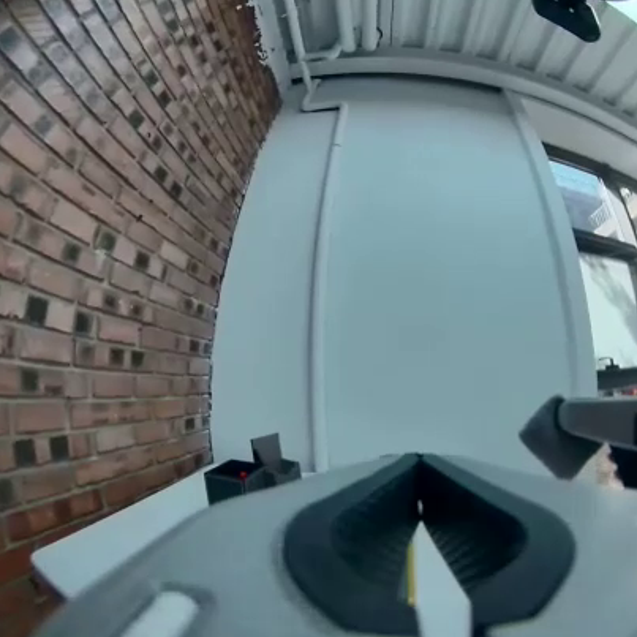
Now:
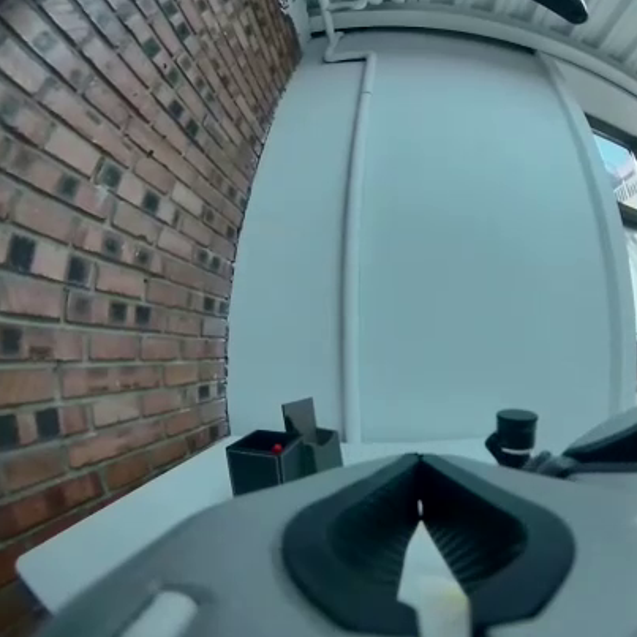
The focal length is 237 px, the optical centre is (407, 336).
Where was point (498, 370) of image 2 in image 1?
[455, 403]
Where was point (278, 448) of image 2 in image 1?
[244, 475]
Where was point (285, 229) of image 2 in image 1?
[261, 277]
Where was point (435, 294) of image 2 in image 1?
[394, 335]
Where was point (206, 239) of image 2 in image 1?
[191, 288]
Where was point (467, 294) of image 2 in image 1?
[423, 334]
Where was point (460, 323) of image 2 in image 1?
[417, 360]
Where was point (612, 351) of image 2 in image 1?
[570, 379]
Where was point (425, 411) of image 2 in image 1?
[388, 442]
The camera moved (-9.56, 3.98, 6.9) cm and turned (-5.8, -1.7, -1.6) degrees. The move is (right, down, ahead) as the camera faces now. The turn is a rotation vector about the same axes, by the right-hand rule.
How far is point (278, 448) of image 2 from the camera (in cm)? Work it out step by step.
Match in image 1: (244, 475)
Lens distortion: too large to triangulate
Depth ≈ 27.1 cm
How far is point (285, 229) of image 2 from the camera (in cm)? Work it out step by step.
Match in image 1: (261, 277)
Lens distortion: too large to triangulate
Depth ≈ 63.8 cm
